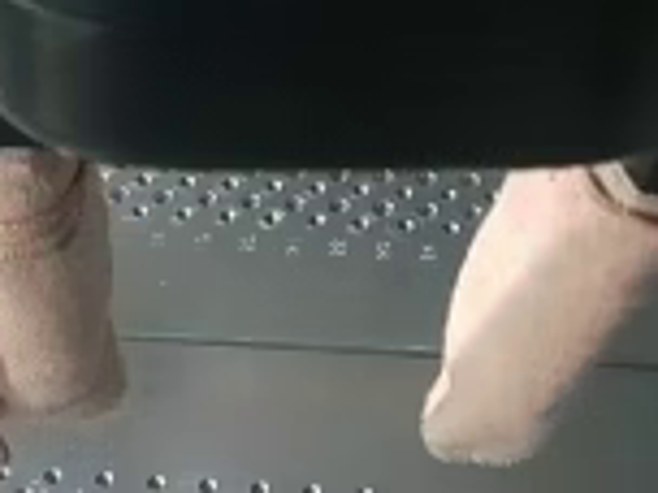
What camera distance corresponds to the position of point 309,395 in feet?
1.780

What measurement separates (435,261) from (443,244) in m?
0.011

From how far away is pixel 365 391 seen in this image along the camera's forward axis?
21.49 inches

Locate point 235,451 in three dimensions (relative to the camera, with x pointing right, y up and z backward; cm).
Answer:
(-3.7, -8.2, -52.2)

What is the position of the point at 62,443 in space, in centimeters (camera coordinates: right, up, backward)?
(-10.7, -7.9, -51.8)

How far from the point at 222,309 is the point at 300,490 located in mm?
95

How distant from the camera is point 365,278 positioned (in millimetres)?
586

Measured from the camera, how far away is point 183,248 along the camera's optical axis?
0.589 meters

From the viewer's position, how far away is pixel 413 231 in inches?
23.94

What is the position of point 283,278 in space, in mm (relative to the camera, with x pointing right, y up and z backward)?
(-20, -14, -582)

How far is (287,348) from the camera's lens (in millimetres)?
557

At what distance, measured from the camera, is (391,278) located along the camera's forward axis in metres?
0.587

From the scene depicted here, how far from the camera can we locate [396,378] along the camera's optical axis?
552 millimetres

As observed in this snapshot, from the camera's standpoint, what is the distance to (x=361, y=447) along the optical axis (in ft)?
1.731
